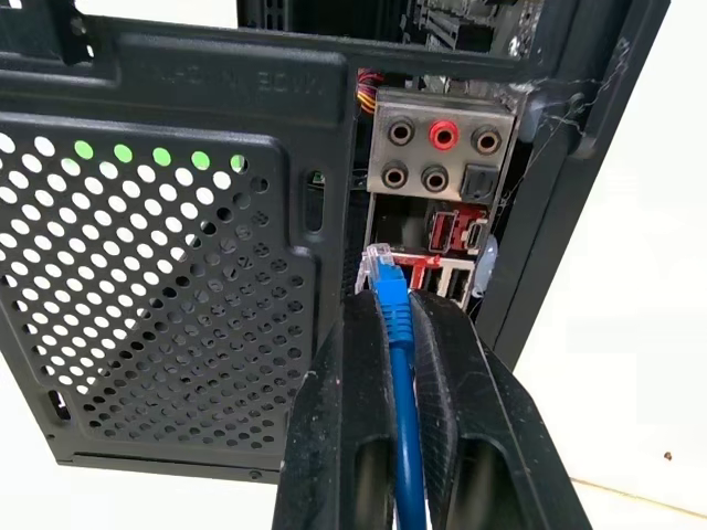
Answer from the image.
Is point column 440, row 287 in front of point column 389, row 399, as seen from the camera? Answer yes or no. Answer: No
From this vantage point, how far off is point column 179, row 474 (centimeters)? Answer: 20.4
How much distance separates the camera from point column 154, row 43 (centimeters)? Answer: 10.2
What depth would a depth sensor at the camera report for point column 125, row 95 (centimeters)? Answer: 11.0
